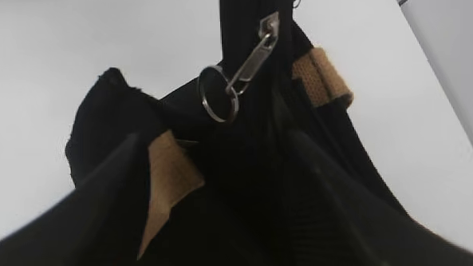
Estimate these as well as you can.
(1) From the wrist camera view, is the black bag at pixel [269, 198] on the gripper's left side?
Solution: Nope.
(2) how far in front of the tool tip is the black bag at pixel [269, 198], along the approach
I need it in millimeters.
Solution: 24
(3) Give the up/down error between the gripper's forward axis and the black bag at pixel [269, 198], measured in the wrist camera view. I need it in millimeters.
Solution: 34 down
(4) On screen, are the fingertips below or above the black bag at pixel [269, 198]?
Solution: Above.
